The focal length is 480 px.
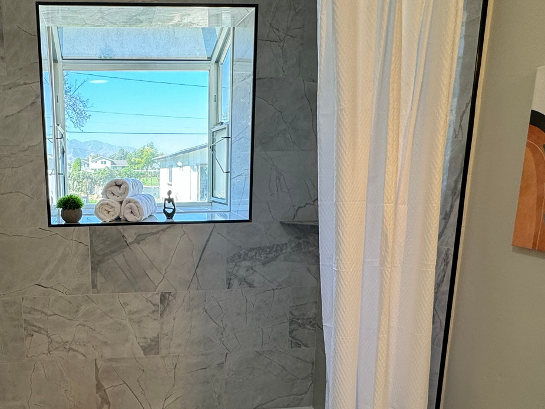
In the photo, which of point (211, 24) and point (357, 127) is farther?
point (211, 24)

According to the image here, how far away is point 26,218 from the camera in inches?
74.8

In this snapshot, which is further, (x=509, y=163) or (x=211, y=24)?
(x=211, y=24)

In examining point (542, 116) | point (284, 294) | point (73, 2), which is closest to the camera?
point (542, 116)

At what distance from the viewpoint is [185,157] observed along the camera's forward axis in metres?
2.49

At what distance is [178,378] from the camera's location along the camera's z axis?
7.14 feet

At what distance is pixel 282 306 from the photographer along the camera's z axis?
232cm

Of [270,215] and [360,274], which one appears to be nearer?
[360,274]

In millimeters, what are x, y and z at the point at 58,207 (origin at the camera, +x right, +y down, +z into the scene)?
(-966, 9, 2036)

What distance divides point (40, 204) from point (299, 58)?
4.19 ft

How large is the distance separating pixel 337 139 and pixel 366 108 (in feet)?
0.33

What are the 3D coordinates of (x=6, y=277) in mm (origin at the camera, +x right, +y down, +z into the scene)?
(-1162, 311, 1884)

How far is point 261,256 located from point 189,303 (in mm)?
397

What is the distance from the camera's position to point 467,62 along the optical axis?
5.00 feet

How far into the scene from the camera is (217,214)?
238cm

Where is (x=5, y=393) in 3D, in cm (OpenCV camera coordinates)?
(-122, 87, 190)

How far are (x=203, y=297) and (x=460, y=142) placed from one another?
3.89ft

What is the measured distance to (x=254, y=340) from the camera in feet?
7.50

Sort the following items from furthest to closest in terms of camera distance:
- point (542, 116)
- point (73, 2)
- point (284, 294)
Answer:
point (284, 294)
point (73, 2)
point (542, 116)

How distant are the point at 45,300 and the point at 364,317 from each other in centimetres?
135

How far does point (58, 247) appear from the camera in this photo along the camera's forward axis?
1948mm

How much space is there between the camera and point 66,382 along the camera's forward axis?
6.53ft

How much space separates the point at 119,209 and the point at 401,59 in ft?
4.04
